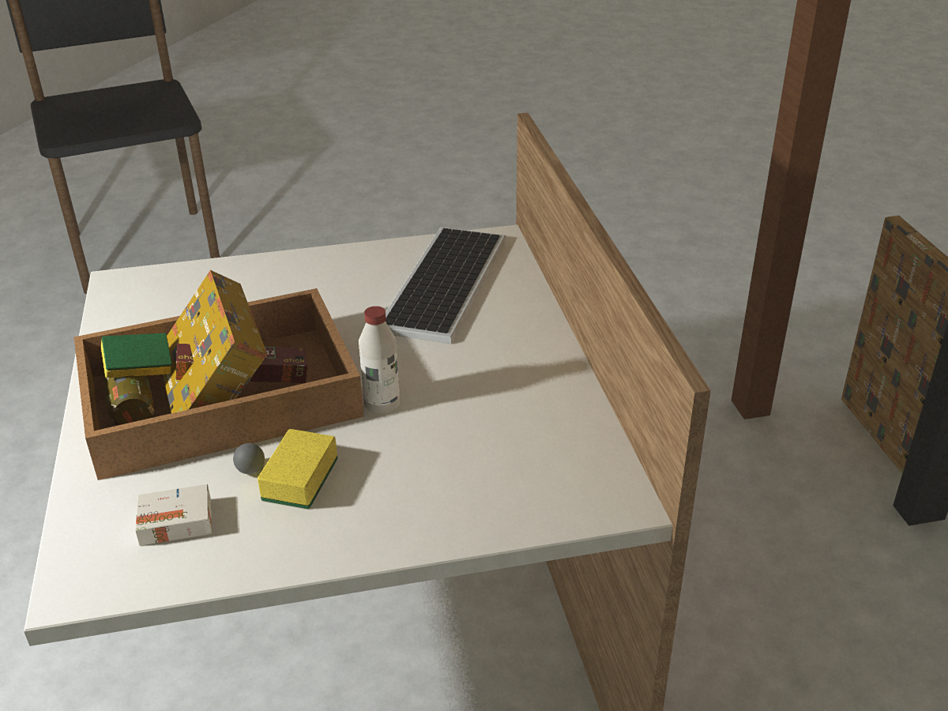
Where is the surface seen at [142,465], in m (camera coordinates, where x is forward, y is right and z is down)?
(1.437, -0.461, 0.153)

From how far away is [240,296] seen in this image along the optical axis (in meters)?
1.560

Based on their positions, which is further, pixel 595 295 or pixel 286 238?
pixel 286 238

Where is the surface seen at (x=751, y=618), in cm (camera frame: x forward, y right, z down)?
(203.0, 54.5, 51.7)

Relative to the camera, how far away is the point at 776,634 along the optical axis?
1.997 m

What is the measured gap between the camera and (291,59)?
4699mm

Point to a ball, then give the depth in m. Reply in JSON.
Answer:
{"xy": [249, 458], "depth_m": 1.404}

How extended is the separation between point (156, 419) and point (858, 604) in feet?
4.658

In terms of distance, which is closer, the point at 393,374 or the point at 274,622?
the point at 393,374

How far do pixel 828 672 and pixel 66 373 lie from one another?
1989mm

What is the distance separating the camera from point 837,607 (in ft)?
6.724

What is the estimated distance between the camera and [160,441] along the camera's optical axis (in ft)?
4.679

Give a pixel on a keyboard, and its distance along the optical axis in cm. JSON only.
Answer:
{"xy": [443, 284], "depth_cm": 180.3}

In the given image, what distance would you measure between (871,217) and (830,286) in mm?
496

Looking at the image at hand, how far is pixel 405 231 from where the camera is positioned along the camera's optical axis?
335.1 centimetres

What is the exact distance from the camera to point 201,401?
144.7 cm

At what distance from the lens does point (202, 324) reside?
1518 mm

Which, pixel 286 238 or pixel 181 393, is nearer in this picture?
pixel 181 393

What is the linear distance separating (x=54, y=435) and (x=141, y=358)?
1.155 m
